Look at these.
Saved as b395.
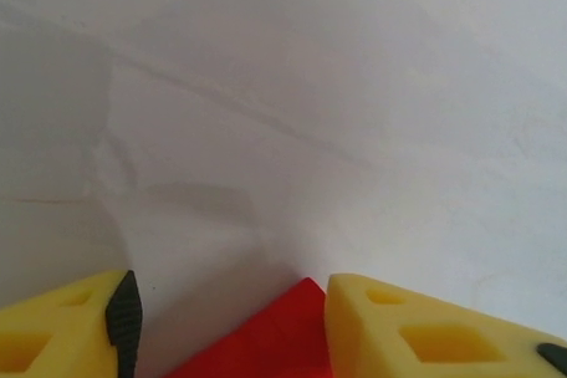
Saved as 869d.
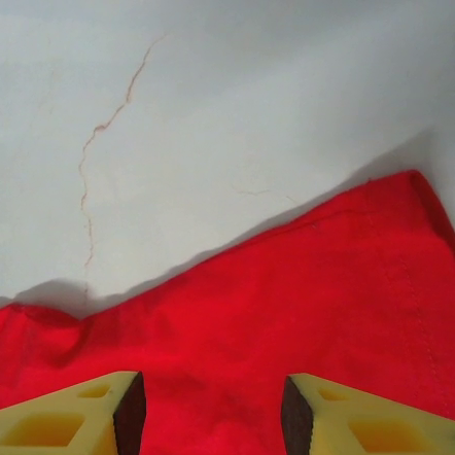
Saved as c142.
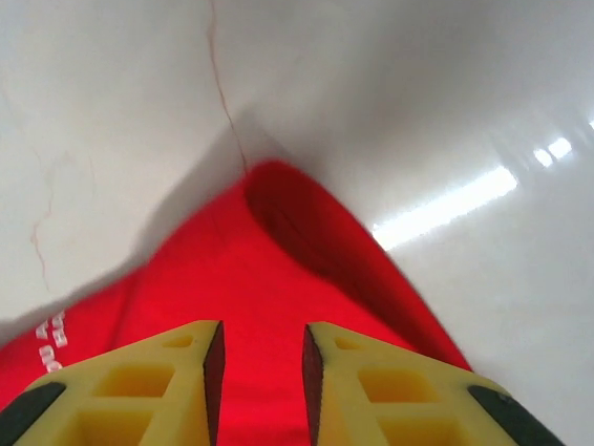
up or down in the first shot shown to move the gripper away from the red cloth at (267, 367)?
up

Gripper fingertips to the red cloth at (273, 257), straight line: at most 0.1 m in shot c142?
yes

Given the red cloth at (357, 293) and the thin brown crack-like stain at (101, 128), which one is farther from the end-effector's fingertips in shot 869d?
thin brown crack-like stain

